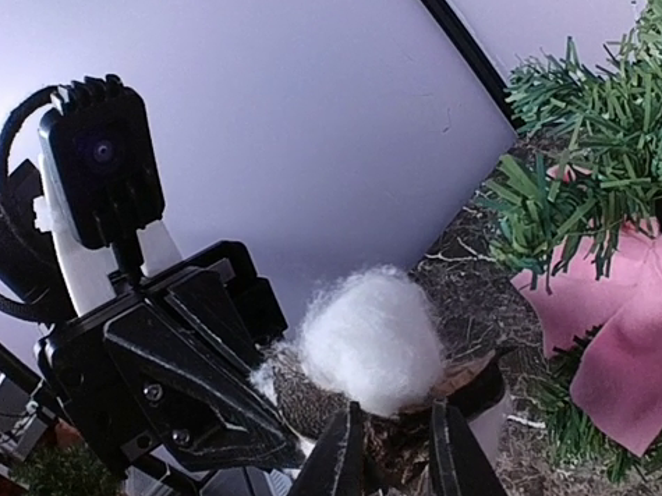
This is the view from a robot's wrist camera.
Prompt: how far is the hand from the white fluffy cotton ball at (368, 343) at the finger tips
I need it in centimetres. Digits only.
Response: 2.0

